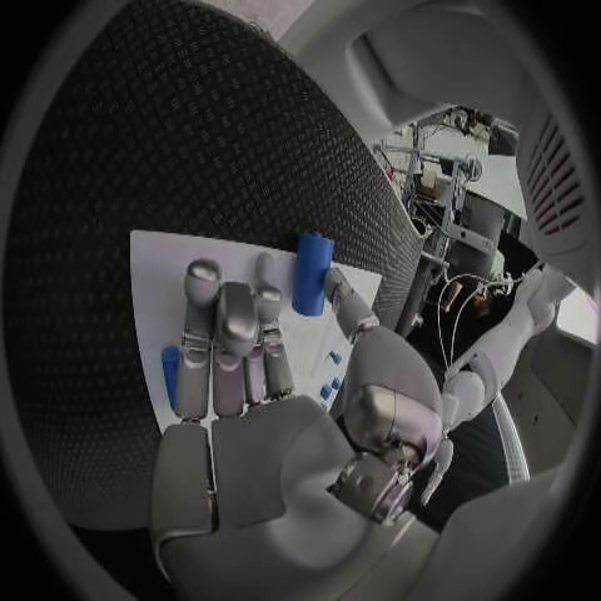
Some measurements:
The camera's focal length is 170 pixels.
Prompt: Along the viewing direction, how far away is the point at [159, 283]? Spell it out.
Response: Nine centimetres

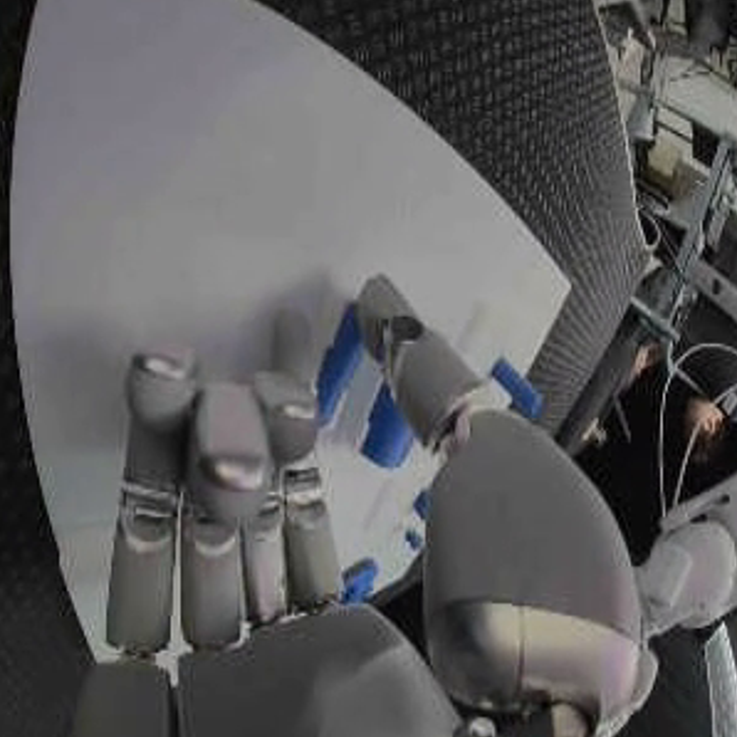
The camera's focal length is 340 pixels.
Prompt: Along the viewing direction, how far away is the point at [562, 236]? Spell it out.
Response: Twenty-five centimetres

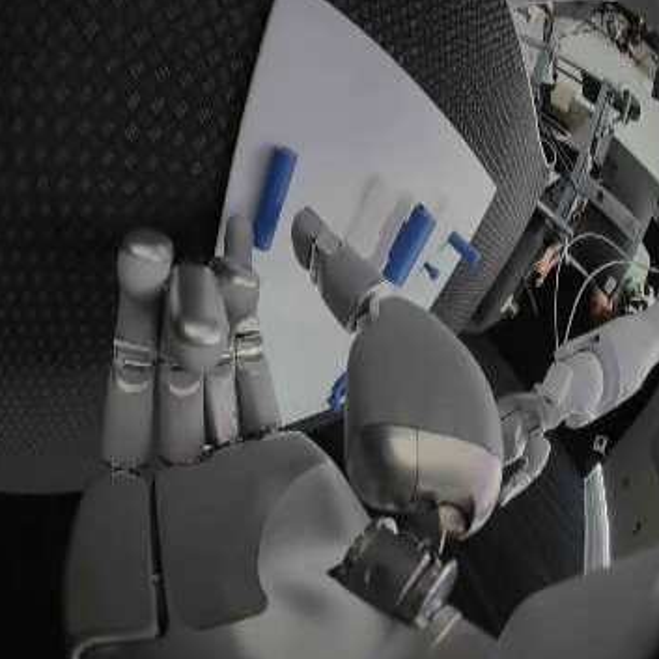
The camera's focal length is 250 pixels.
Prompt: Along the viewing direction, how far away is the point at [357, 103]? Spell it out.
Response: Thirteen centimetres

